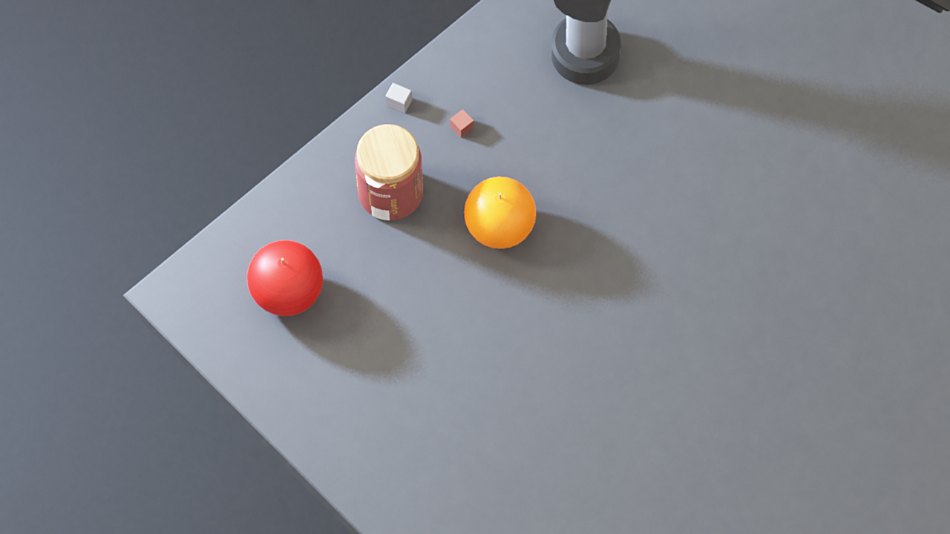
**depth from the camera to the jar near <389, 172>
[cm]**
386

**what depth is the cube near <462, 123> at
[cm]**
398

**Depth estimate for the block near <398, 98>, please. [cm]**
399

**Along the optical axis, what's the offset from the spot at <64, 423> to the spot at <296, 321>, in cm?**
-64

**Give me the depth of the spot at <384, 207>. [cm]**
391

